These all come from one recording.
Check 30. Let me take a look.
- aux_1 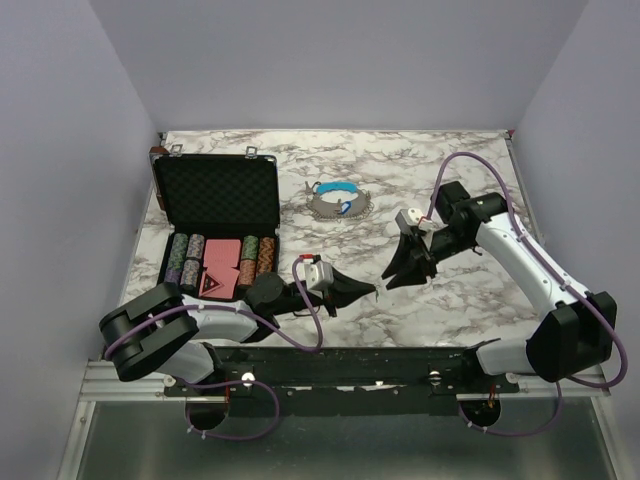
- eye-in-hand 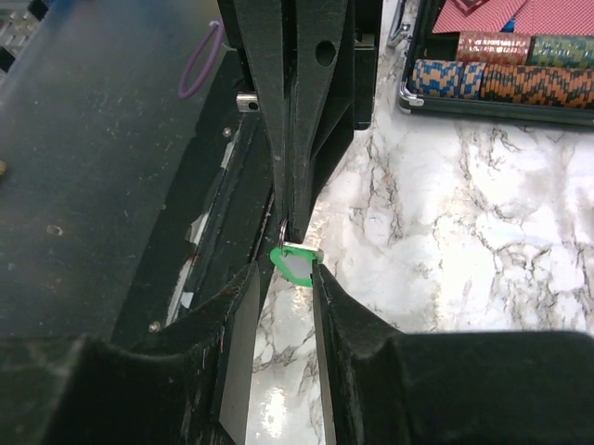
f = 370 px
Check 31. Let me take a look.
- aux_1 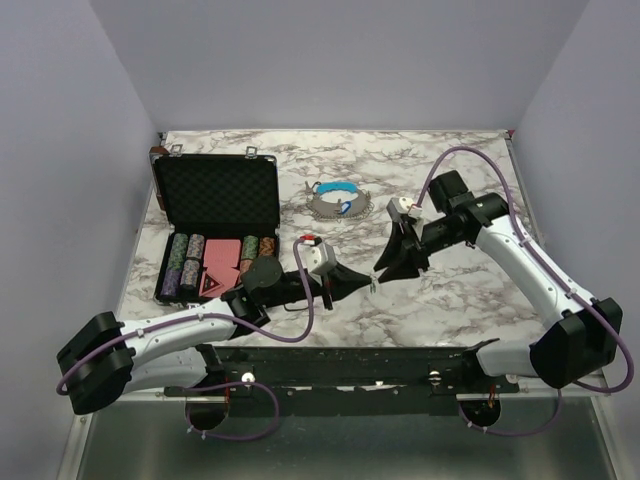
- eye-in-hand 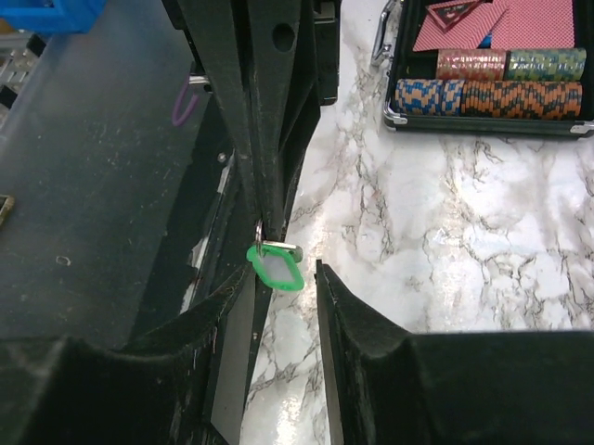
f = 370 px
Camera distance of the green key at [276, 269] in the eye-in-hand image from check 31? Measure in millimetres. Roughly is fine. About 171 mm.
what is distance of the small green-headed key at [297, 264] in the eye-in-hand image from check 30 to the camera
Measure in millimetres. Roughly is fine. About 171 mm.
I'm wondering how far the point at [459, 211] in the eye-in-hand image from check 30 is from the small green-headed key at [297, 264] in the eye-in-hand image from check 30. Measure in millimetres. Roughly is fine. About 245 mm.
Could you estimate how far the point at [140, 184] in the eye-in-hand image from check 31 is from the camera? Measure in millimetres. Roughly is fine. About 484 mm.
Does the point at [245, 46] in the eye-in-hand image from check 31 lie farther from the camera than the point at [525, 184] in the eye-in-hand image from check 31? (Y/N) N.
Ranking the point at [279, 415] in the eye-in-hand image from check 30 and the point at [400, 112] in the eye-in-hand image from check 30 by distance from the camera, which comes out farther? The point at [400, 112] in the eye-in-hand image from check 30.
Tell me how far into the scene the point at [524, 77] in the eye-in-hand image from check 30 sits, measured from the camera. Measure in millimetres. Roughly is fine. About 346 mm.
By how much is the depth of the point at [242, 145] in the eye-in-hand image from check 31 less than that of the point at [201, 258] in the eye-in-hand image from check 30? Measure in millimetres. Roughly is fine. 245 mm.
